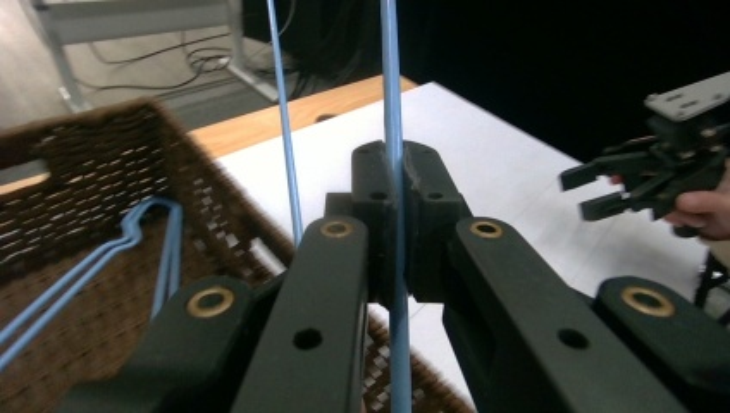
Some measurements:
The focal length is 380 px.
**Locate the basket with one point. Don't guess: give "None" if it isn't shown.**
x=76, y=172

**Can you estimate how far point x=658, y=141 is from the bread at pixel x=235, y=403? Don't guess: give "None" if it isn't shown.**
None

